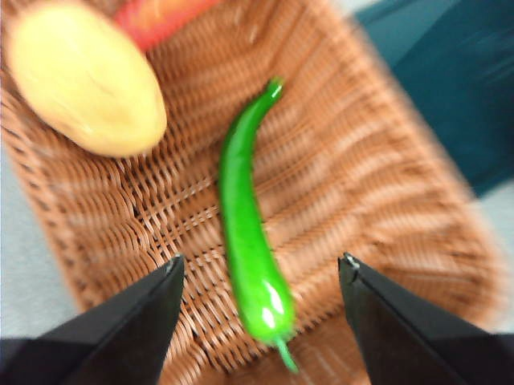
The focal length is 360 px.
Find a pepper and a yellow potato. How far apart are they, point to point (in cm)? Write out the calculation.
Pepper: at (246, 233), depth ≈ 21.3 cm
Yellow potato: at (84, 81), depth ≈ 18.8 cm
Gap across the image ≈ 11.5 cm
Depth gap = 21.3 − 18.8 = 2.5 cm
Straight-line distance = √(gap across the image² + depth gap²) = √(11.5² + 2.5²) = 11.8 cm
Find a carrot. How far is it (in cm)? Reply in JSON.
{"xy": [156, 14], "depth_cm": 23.1}
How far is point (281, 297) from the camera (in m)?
0.202
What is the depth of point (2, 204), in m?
0.244
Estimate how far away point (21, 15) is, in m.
0.211
